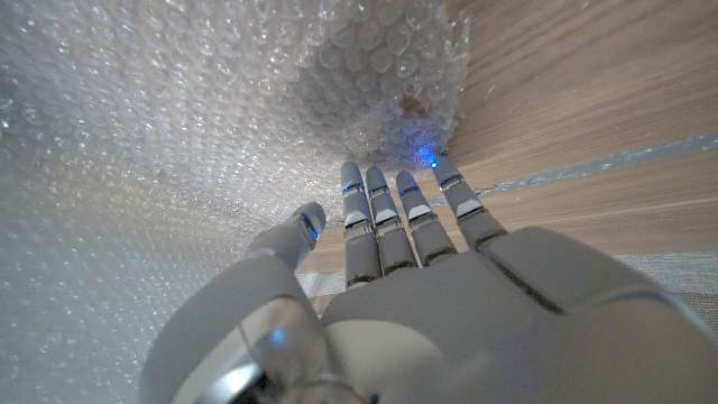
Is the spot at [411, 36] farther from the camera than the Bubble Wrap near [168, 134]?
No.
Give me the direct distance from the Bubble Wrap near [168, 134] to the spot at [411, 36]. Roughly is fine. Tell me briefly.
161 millimetres
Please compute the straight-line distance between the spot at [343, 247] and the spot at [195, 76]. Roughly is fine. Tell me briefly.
334 millimetres or so.
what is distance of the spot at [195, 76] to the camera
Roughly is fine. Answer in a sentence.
Its depth is about 125 millimetres.
